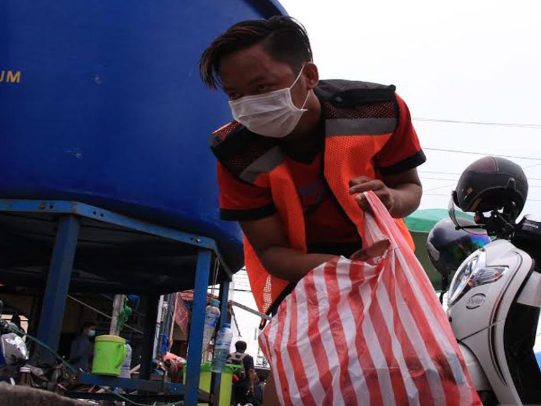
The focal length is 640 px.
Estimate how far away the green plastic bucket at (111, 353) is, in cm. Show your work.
Edges: (109, 334), (109, 376)
Actual size ≈ 25.5 cm
Size in pixels = 376 - 334 = 42 px
Depth = focal length · actual size / size in pixels = 640 · 25.5 / 42 = 388.6 cm
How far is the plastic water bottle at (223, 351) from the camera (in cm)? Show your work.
Edges: (226, 323), (218, 373)
Actual size ≈ 36.9 cm
Size in pixels = √((226 - 218)² + (373 - 323)²) = 51 px
Depth = focal length · actual size / size in pixels = 640 · 36.9 / 51 = 463.1 cm
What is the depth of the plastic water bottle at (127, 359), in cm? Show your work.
Edges: (127, 340), (120, 377)
Actual size ≈ 29.0 cm
Size in pixels = √((127 - 120)² + (377 - 340)²) = 38 px
Depth = focal length · actual size / size in pixels = 640 · 29.0 / 38 = 488.4 cm
